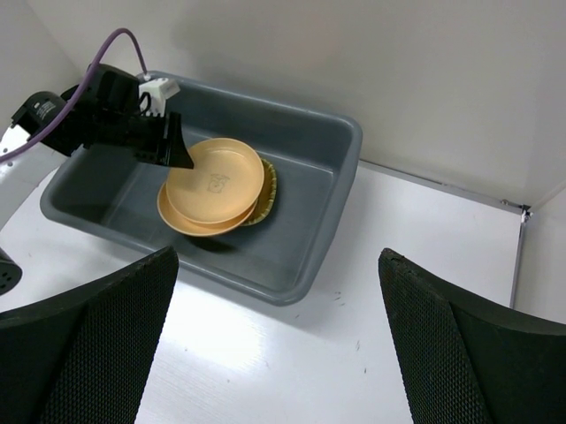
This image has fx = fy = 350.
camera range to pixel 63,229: 74.7 cm.
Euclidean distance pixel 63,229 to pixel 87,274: 13.0 cm.
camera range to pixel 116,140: 52.7 cm.
